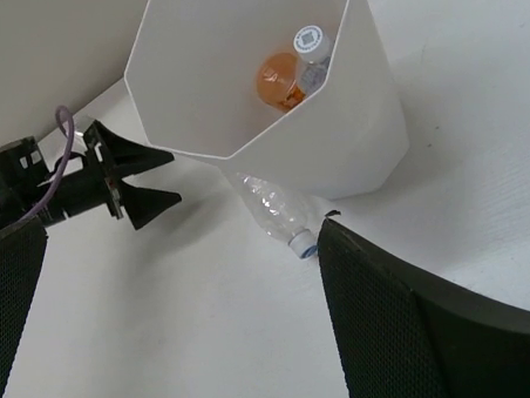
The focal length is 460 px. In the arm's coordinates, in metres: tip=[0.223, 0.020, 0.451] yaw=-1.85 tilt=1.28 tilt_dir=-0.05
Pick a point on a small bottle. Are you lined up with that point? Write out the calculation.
Small bottle: pixel (289, 75)
Going straight down, the gripper lands at: (441, 298)
Gap right in the picture ≈ -0.103 m
Gap up in the picture ≈ 0.243 m
Picture right, in the arm's axes = (cos(yaw), sin(yaw)) = (cos(-1.85), sin(-1.85)) = (-0.276, -0.961)
Picture up, in the arm's axes = (-sin(yaw), cos(yaw)) = (0.961, -0.276)
Move = gap right × picture right + gap up × picture up = -0.103 × (-0.276, -0.961) + 0.243 × (0.961, -0.276) = (0.262, 0.032) m
Goal = tip + move = (0.223, 0.020) + (0.262, 0.032) = (0.485, 0.052) m
Length of the move = √(0.262² + 0.032²) = 0.264 m
Lined up (within 0.02 m)? 0.264 ≥ 0.02, so no
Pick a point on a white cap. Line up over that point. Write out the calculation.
White cap: pixel (312, 45)
Going straight down, the gripper lands at: (441, 298)
Gap right in the picture ≈ -0.044 m
Gap up in the picture ≈ 0.222 m
Picture right, in the arm's axes = (cos(yaw), sin(yaw)) = (cos(-1.85), sin(-1.85)) = (-0.276, -0.961)
Picture up, in the arm's axes = (-sin(yaw), cos(yaw)) = (0.961, -0.276)
Move = gap right × picture right + gap up × picture up = -0.044 × (-0.276, -0.961) + 0.222 × (0.961, -0.276) = (0.225, -0.019) m
Goal = tip + move = (0.223, 0.020) + (0.225, -0.019) = (0.448, 0.001) m
Length of the move = √(0.225² + (-0.019)²) = 0.226 m
Already lined up (within 0.02 m)? 0.226 ≥ 0.02, so no
